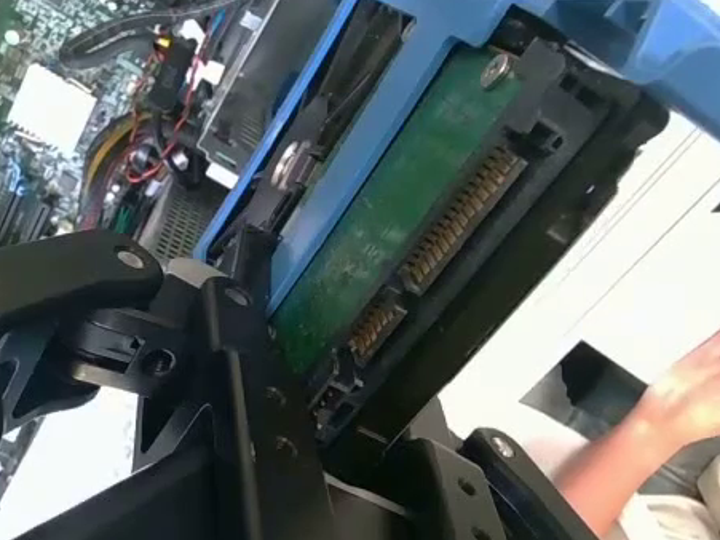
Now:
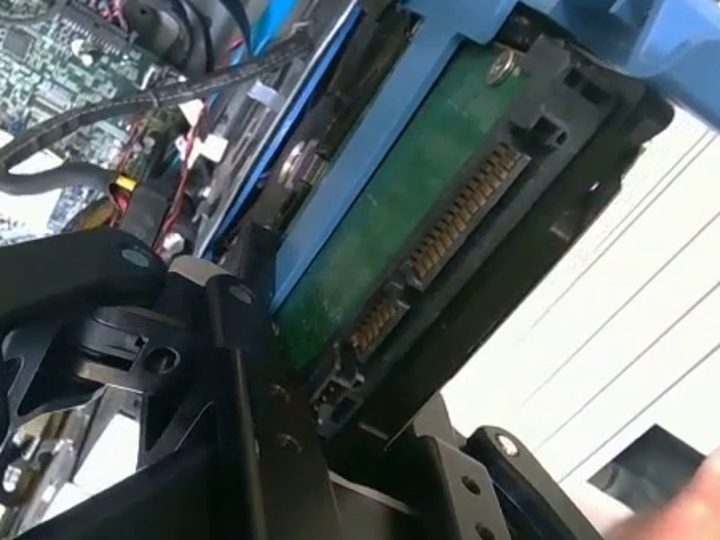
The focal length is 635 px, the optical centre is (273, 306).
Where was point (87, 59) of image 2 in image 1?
[111, 7]
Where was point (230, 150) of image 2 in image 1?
[226, 74]
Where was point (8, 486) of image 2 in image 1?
hidden
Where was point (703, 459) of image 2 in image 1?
[646, 385]
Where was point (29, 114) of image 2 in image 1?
hidden
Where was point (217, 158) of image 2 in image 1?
[216, 82]
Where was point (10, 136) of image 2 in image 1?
[48, 71]
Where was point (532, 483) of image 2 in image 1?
on the gripper
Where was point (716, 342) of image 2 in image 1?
[634, 256]
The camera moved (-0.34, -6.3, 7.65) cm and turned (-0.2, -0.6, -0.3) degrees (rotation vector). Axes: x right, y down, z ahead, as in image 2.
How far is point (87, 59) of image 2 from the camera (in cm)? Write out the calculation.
Same point in image 1: (111, 7)
Lens distortion: small
With the camera's turn undone = (111, 7) rotated by (0.2, 0.6, 0.3) degrees = (119, 4)
Disparity in y = 4 − 59 = -55 px
Pixels from centre = 4 − 306 = -302 px
Depth = (focal length × move down − pixels from centre × move ahead) / disparity = (635 × (-6.3) − (-302) × 7.65) / (-55) = (-4000.5 − (-2310.3)) / (-55) = -1690.2 / (-55) = 30.7 cm
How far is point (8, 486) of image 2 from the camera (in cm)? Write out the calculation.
Same point in image 1: hidden, so can't triangulate
Depth by eye ≈ 37.7 cm
